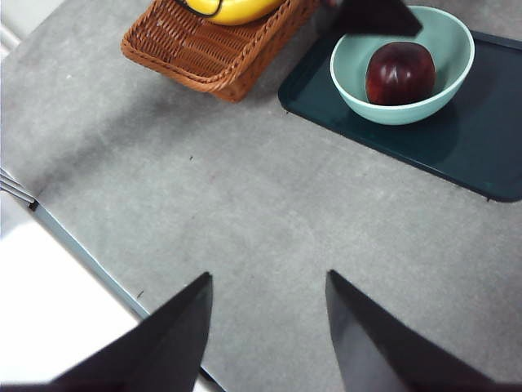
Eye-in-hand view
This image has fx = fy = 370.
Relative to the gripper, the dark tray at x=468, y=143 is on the right.
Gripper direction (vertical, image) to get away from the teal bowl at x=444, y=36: down.
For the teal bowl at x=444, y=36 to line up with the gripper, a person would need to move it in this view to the left.
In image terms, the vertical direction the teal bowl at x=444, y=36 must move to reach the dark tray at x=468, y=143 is down.
